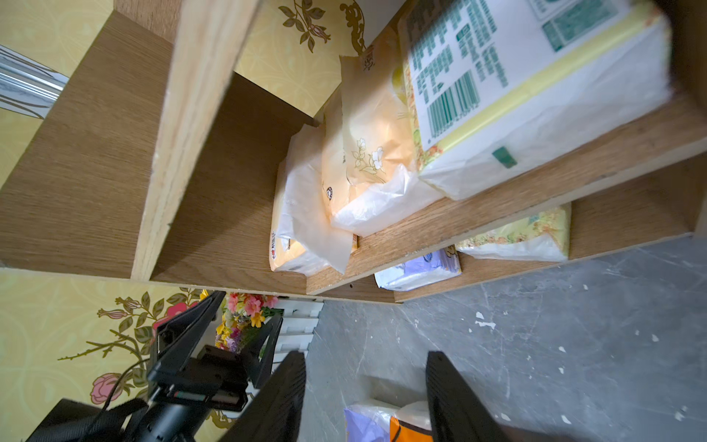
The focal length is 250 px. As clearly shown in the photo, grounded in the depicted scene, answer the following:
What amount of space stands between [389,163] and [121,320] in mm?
642

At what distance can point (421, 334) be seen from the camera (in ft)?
1.167

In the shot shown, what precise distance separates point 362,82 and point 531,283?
0.259 m

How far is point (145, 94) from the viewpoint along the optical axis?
0.813ft

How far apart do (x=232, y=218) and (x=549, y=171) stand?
25.6 cm

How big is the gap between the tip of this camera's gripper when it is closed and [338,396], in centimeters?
43.5

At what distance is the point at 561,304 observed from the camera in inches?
9.79

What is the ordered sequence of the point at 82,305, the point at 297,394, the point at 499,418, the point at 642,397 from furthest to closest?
the point at 82,305, the point at 499,418, the point at 642,397, the point at 297,394

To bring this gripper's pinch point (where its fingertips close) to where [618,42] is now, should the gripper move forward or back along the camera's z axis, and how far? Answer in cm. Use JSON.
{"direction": "back", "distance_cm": 1.7}

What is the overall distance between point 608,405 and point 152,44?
551mm

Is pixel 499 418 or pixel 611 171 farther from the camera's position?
pixel 499 418

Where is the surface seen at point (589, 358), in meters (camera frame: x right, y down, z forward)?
(0.207, 0.116, 0.225)

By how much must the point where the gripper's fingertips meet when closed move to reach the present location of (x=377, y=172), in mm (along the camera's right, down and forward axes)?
(10, -80, 64)

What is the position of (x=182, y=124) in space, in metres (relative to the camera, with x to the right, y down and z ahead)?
(-0.051, -0.026, 0.071)

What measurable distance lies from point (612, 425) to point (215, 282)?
0.357 m

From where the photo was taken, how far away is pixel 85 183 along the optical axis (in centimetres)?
19.3

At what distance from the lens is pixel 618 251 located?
22.0cm

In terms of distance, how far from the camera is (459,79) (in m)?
0.117

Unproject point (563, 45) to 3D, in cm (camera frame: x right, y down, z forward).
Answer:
(7.2, -5.9, 8.8)

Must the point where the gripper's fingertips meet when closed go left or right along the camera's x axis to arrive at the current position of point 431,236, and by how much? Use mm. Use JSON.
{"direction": "right", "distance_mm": 49}

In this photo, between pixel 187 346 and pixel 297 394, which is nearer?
pixel 297 394

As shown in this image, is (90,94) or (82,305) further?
(82,305)

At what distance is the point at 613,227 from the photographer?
0.721 feet

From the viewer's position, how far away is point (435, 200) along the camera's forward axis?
177 millimetres

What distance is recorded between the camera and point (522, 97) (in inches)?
3.70

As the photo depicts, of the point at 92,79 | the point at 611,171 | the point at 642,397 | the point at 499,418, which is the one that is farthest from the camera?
the point at 499,418

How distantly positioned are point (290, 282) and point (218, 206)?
10.2 cm
